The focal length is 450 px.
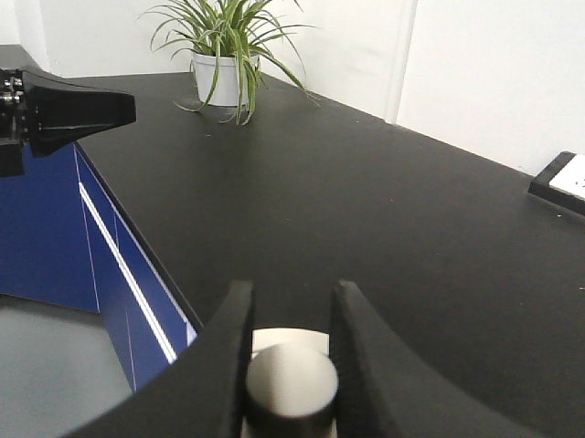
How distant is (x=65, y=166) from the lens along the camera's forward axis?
1.186 metres

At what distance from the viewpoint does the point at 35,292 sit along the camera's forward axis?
1424mm

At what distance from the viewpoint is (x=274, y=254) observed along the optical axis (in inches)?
23.15

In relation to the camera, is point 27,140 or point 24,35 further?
point 24,35

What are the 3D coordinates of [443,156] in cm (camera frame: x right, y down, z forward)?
(32.8, -10.1, 96.5)

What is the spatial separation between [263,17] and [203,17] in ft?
0.530

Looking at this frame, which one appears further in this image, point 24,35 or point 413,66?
point 24,35

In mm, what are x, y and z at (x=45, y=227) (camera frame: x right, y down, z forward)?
(-697, 69, 1292)

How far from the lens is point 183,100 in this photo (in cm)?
122.3

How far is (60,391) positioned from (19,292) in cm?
36.0

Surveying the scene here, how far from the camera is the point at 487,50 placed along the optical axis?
0.922 meters

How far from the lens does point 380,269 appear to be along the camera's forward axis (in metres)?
0.571

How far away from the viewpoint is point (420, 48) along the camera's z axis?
3.480 feet

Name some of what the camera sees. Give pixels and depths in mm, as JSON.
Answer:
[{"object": "potted plant", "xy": [224, 55], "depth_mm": 1144}]

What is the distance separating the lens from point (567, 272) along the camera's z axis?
23.39 inches

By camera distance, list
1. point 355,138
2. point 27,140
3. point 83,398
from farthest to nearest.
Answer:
point 83,398 → point 355,138 → point 27,140

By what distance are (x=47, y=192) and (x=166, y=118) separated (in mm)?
436

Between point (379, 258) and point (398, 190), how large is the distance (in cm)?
23.6
